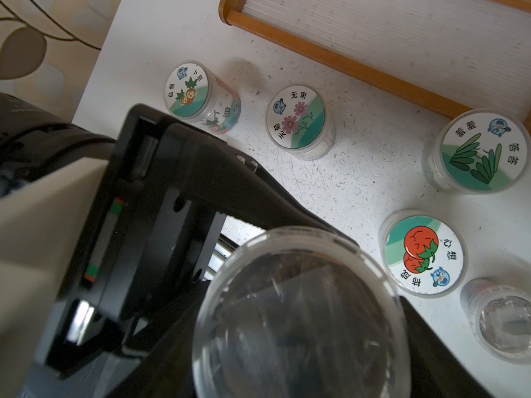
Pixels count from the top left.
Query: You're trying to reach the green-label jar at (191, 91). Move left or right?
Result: left
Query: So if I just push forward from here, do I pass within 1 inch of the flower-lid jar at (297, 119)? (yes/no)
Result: yes
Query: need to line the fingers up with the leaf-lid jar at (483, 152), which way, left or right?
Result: right
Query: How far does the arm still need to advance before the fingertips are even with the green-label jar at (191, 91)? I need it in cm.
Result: 30.5 centimetres
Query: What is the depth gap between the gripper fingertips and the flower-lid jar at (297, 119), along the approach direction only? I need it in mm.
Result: 240 millimetres
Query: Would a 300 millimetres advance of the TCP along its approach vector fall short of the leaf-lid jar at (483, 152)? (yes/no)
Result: no
